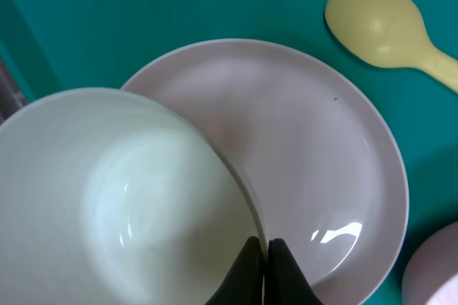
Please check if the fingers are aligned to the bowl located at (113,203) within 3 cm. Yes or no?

No

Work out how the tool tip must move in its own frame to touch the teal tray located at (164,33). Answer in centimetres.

5.9 to the left; 6.5 up; 10.5 forward

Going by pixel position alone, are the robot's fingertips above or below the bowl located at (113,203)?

Below

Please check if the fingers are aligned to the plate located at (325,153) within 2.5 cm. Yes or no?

No

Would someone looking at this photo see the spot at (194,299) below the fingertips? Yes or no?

Yes

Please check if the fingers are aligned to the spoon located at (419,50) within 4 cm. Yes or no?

No

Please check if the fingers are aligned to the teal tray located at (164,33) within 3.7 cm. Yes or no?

No

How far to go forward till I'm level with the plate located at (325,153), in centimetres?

7.6

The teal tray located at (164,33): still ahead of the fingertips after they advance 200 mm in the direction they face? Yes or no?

No

